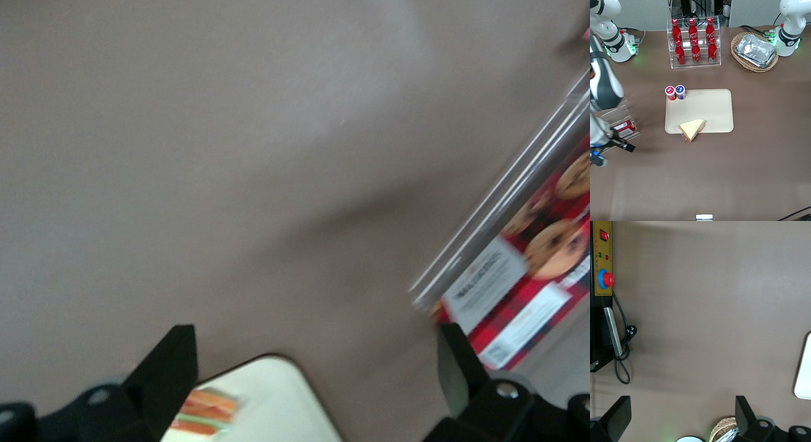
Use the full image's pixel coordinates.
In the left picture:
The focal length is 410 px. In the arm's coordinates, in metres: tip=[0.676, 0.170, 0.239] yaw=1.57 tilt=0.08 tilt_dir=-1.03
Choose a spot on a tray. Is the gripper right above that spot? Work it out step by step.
Tray: pixel (273, 404)
Spot straight below the gripper: (354, 199)
Gap right in the picture ~ -0.092 m
Gap up in the picture ~ -0.221 m
Picture right, in the arm's axes = (cos(yaw), sin(yaw)) = (cos(1.57), sin(1.57)) = (0.001, 1.000)
Picture up, in the arm's axes = (-sin(yaw), cos(yaw)) = (-1.000, 0.001)
Move = gap right * picture right + gap up * picture up = -0.092 * (0.001, 1.000) + (-0.221) * (-1.000, 0.001) = (0.221, -0.092) m
Target = tip + move = (0.676, 0.170) + (0.221, -0.092) = (0.897, 0.078) m
Distance to move = sqrt(0.221**2 + (-0.092)**2) = 0.239 m
Lined up (within 0.02 m)? 0.239 >= 0.02, so no
